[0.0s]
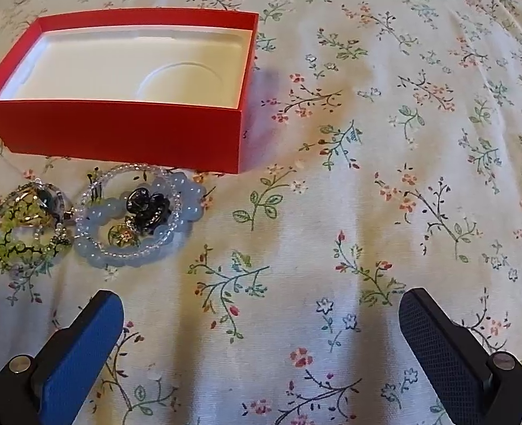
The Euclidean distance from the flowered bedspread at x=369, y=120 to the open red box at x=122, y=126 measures 16.1 cm.
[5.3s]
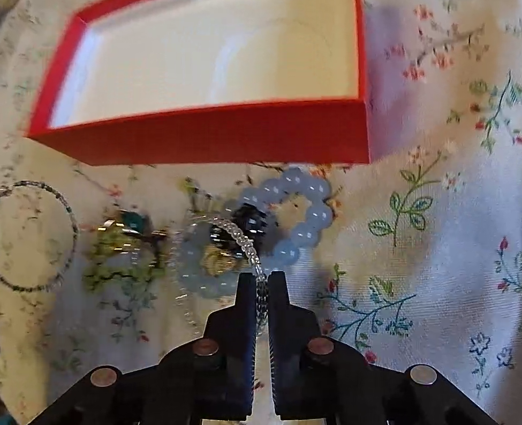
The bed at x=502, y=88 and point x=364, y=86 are 8.8 cm apart.
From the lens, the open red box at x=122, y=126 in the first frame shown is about 16.5 cm away.
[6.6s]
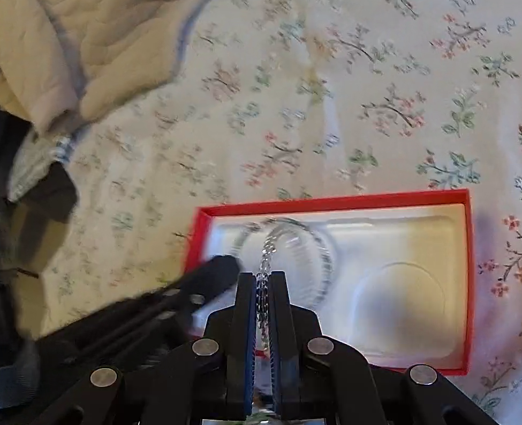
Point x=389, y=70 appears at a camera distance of 25.8 cm.
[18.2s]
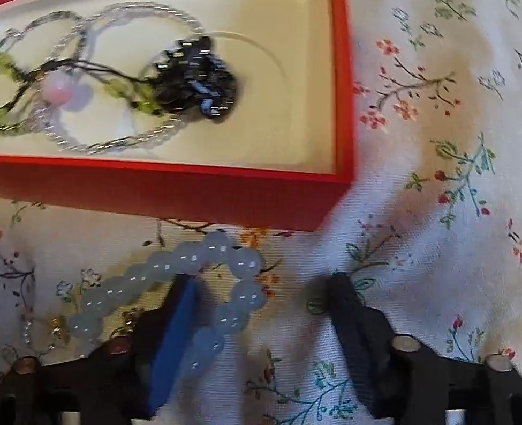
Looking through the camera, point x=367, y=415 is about 10.1 cm away.
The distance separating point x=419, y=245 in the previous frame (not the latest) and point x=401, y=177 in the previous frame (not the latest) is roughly 7.3 cm.
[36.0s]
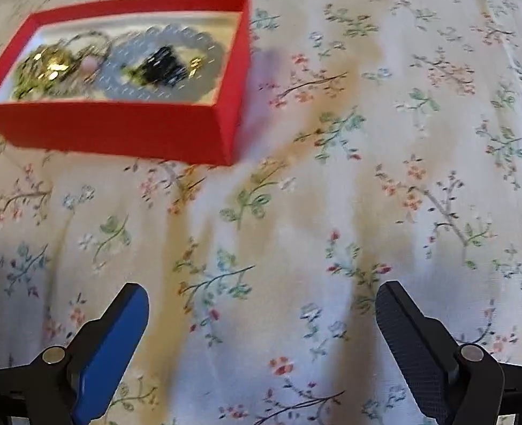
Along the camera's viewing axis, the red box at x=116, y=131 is 16.7 cm out.
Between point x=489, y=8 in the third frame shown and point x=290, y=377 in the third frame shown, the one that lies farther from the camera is point x=489, y=8 in the third frame shown.
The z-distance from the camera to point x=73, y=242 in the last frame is 17.8 cm.
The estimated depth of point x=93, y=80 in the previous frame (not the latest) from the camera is 9.6 cm.
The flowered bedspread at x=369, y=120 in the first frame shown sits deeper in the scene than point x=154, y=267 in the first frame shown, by 4.3 cm.
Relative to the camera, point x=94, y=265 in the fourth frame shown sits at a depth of 11.9 cm.
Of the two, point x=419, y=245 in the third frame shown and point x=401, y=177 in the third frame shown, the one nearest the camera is point x=419, y=245 in the third frame shown.
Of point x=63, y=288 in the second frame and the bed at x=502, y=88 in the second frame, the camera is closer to the bed at x=502, y=88 in the second frame.
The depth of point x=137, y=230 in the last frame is 18.1 cm.
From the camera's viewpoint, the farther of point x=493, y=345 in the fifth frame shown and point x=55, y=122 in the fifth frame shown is point x=55, y=122 in the fifth frame shown.
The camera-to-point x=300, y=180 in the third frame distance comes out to 26.7 cm.
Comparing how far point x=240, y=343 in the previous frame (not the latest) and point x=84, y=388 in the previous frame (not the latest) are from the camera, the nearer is point x=84, y=388 in the previous frame (not the latest).
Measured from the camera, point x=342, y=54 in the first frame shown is 25.3 cm away.
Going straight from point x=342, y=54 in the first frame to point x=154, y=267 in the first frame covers 22.3 cm.
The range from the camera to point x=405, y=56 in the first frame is 25.9 cm.
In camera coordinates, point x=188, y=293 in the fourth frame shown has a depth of 10.2 cm.
